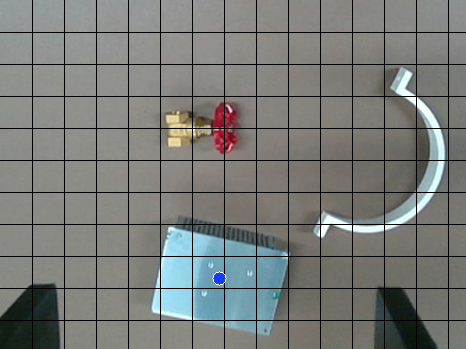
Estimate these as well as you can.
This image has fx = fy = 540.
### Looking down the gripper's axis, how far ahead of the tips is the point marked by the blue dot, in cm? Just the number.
39.1

